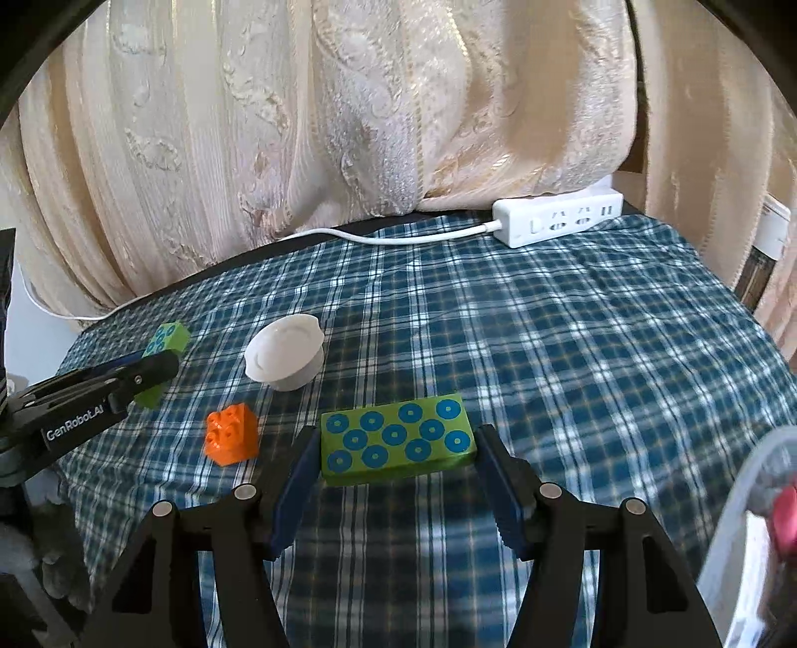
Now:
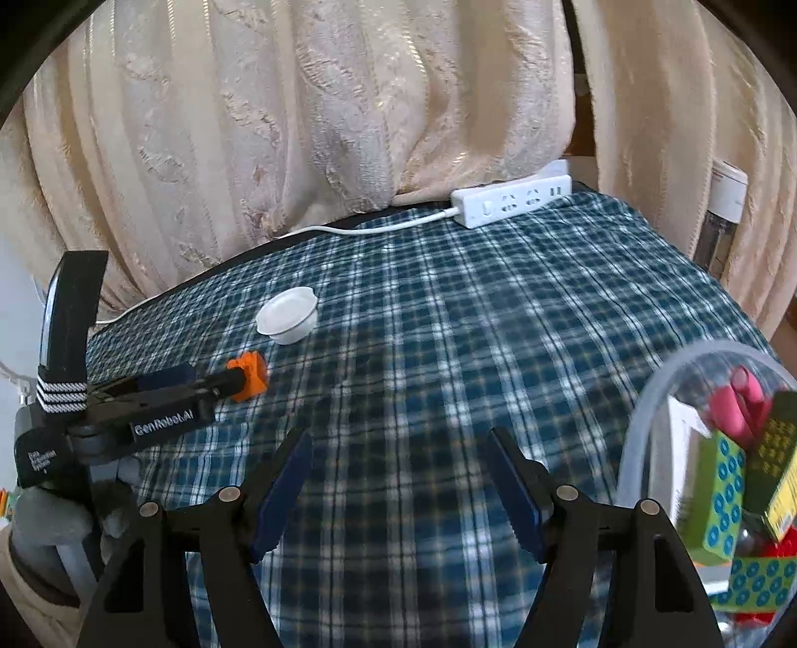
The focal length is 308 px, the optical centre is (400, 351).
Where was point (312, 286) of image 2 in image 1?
[317, 311]
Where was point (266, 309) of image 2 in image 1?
[259, 342]
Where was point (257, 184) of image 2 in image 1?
[259, 175]
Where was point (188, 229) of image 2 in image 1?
[180, 224]
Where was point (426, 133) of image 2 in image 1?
[463, 128]
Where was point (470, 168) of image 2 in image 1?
[516, 175]
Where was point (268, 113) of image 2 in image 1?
[275, 92]
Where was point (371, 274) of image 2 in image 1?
[393, 301]
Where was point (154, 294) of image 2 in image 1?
[144, 293]
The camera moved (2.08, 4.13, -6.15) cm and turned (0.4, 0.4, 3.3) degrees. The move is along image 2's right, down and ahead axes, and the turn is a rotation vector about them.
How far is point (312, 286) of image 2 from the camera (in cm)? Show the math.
Match in image 1: (317, 311)
Lens distortion: small
With the camera's turn undone = (317, 311) rotated by (-0.4, -0.4, -3.3) degrees = (313, 318)
Shift in y = 318 - 286 = 32 px
Pixels from centre = 318 - 351 = -33 px
Depth = (focal length × move down - pixels from centre × move ahead) / shift = (308 × 4.13 - (-33) × (-6.15)) / 32 = (1272.04 - 202.95) / 32 = 1069.09 / 32 = 33.4 cm
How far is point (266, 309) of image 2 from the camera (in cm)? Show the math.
Match in image 1: (259, 342)
Lens distortion: too large to triangulate
Estimated depth ≈ 27.8 cm
